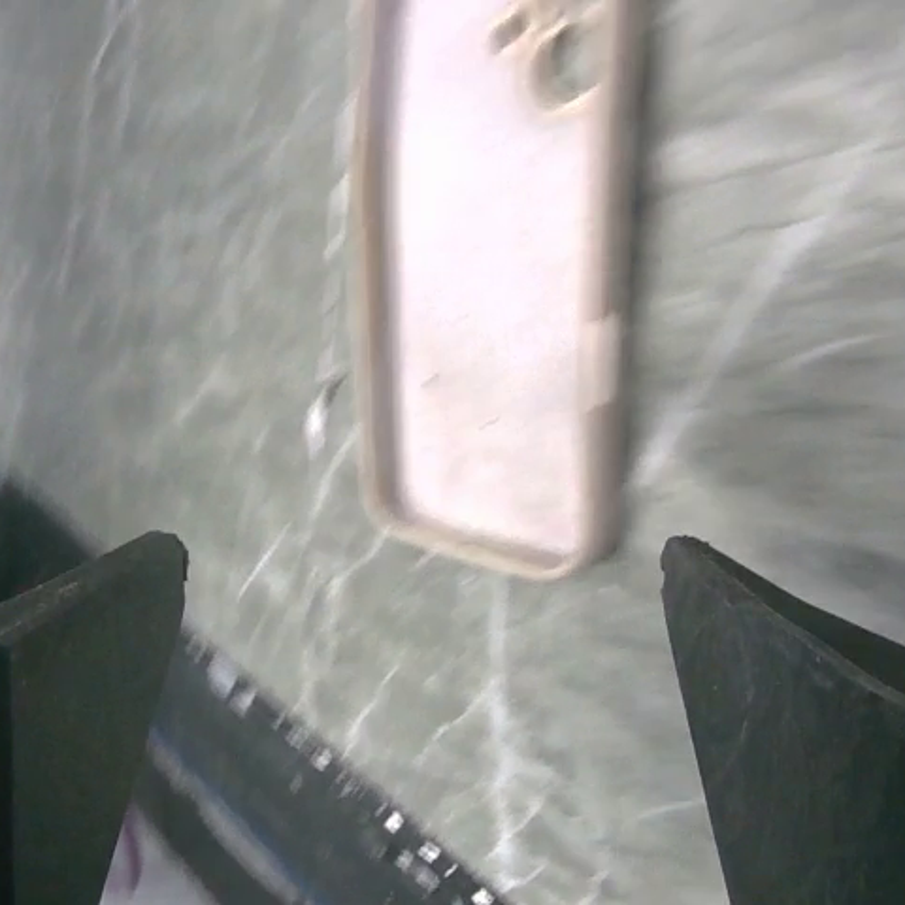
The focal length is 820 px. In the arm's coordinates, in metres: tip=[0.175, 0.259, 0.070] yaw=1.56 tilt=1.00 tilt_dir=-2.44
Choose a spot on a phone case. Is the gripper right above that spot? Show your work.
Phone case: at (493, 161)
Where the gripper would land: (600, 499)
Offset right in the picture ≈ -0.034 m
Offset up in the picture ≈ 0.078 m
Picture right, in the arm's axes = (cos(yaw), sin(yaw)) = (cos(1.56), sin(1.56)) = (0.011, 1.000)
Picture up, in the arm's axes = (-sin(yaw), cos(yaw)) = (-1.000, 0.011)
Move = offset right · picture right + offset up · picture up = -0.034 · (0.011, 1.000) + 0.078 · (-1.000, 0.011) = (-0.078, -0.033) m
New position = tip + move = (0.175, 0.259) + (-0.078, -0.033) = (0.097, 0.226) m
Distance to move = √((-0.078)² + (-0.033)²) = 0.085 m
Lined up (within 0.02 m)? 0.085 ≥ 0.02, so no
